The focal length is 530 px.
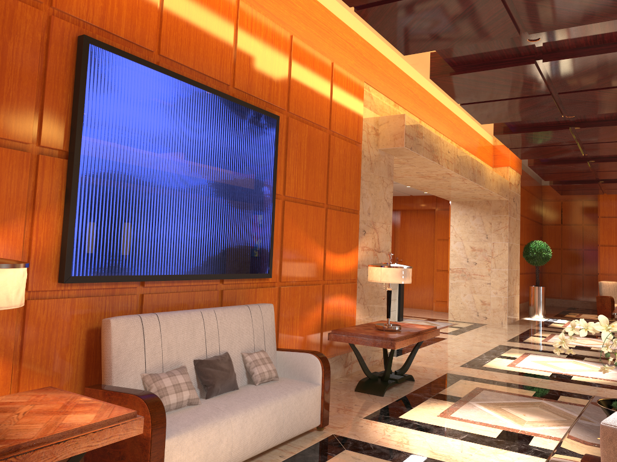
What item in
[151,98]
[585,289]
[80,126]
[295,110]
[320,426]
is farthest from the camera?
[585,289]

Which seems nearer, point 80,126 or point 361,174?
point 80,126

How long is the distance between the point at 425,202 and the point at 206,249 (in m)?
11.0

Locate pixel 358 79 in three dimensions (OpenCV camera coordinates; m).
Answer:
(0.59, -1.53, 6.29)

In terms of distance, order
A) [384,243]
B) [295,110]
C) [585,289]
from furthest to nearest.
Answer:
[585,289], [384,243], [295,110]

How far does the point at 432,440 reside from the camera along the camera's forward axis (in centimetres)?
402

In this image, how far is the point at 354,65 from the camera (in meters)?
6.26

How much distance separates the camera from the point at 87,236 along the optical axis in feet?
10.3

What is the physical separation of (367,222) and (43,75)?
431 centimetres

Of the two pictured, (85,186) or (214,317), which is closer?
(85,186)

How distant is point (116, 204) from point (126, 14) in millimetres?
1237

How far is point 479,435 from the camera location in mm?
4172

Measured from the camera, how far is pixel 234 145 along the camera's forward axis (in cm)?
428

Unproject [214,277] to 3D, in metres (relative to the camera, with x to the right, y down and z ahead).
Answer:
(-0.72, 0.52, 4.06)

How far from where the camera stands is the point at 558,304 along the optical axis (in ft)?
57.1

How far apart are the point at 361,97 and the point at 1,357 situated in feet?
15.5

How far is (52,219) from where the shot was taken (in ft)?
9.89

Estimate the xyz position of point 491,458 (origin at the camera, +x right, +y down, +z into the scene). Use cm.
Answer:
(127, 172, 370)

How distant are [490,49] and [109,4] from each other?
3474 mm

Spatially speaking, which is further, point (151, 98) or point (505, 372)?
point (505, 372)

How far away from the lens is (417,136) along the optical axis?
23.1 feet

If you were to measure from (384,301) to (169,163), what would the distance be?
4.10 metres

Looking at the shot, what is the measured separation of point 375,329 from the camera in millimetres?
5543
